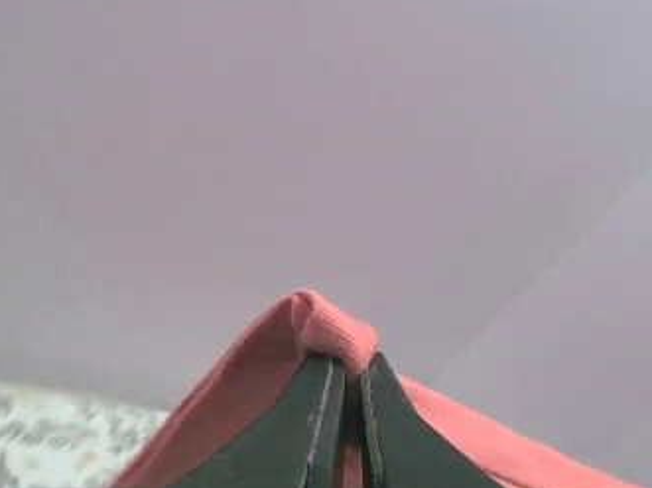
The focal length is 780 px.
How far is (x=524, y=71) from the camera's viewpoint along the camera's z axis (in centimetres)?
76.7

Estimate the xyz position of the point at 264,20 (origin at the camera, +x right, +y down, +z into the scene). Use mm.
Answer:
(-50, -183, 642)

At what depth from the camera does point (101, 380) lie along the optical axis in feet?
2.848

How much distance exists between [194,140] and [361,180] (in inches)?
7.21

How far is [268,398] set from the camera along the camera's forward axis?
0.145m

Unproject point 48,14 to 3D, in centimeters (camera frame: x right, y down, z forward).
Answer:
(-20.4, -16.9, 58.0)

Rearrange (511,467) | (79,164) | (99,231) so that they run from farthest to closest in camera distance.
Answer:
1. (99,231)
2. (79,164)
3. (511,467)

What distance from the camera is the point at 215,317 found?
85.9cm

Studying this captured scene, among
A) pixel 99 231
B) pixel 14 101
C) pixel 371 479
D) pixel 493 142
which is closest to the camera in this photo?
pixel 371 479

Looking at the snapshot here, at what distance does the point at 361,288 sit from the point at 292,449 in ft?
2.674

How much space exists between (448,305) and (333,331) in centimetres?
86.9

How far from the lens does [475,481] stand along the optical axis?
0.082m

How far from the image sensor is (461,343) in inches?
41.66

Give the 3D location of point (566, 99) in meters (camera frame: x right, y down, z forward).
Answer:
(0.254, -0.152, 0.810)

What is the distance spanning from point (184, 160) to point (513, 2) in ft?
1.092

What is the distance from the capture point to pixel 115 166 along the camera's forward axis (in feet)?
2.252

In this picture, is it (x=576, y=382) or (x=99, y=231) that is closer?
(x=99, y=231)

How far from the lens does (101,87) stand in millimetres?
633

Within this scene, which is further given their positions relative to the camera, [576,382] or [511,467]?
[576,382]

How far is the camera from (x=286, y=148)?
73.3 centimetres

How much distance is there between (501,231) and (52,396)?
53.9 cm

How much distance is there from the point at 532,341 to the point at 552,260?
108 mm

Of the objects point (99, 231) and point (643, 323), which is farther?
point (643, 323)
